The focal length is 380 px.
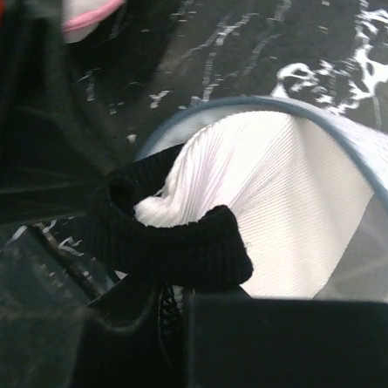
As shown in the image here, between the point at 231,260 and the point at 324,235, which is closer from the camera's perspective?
the point at 231,260

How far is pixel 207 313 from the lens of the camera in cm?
3.3

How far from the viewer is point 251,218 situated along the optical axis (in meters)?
0.130

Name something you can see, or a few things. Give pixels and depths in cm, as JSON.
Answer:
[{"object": "white bra", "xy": [181, 246], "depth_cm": 9.5}]

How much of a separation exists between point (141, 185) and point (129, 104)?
0.184 m

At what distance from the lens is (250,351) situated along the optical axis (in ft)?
0.099

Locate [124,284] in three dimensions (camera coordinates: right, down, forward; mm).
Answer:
(-17, 22, 92)

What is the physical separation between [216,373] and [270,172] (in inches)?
4.09

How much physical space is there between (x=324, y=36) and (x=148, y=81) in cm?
12.8

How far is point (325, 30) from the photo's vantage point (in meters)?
0.257

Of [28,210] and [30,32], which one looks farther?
[28,210]

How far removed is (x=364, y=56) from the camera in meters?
0.250

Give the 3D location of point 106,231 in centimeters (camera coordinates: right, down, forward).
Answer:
(-2.2, 0.9, 9.6)

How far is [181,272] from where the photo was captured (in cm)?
9.4

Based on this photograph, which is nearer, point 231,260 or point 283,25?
point 231,260

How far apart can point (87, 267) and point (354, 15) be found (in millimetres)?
258

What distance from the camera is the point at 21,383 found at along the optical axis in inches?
1.14

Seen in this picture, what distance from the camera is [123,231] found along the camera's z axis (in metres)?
0.094
